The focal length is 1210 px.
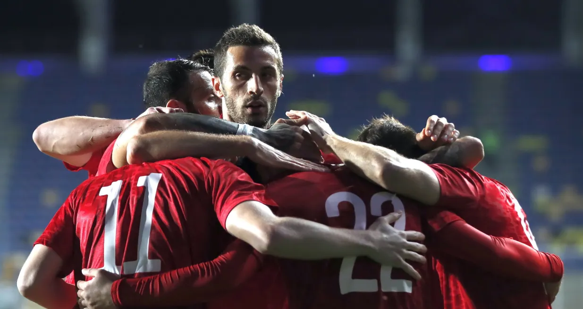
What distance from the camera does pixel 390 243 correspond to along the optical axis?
4742 mm

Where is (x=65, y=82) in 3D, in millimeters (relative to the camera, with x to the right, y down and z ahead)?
(-5296, -1695, 28422)

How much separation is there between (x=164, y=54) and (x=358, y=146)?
2287cm

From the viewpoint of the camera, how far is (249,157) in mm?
5348

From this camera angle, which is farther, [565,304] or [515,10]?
[515,10]

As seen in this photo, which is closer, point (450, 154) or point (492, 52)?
point (450, 154)

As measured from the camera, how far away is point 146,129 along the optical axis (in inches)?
216

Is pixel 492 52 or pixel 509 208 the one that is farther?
pixel 492 52

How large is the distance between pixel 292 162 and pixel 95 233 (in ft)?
3.09

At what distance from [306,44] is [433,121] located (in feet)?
74.7

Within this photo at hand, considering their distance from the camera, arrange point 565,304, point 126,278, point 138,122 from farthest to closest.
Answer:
point 565,304
point 138,122
point 126,278

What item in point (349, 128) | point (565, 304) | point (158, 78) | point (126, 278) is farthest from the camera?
point (349, 128)

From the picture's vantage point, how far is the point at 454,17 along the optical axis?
2936 cm

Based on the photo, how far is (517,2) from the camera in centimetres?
2959

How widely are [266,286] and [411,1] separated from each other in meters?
24.0

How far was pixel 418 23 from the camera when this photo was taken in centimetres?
2847

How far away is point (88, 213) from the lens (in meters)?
4.96

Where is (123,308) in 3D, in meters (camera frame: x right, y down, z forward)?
(-0.64, 0.59, 4.62)

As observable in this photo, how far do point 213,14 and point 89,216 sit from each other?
81.0ft

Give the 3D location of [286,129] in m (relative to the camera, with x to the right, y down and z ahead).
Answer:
(-0.02, -0.12, 5.78)

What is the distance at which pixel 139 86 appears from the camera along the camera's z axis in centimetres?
2786

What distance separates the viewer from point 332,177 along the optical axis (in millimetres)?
5137

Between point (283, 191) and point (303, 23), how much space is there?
2452 cm
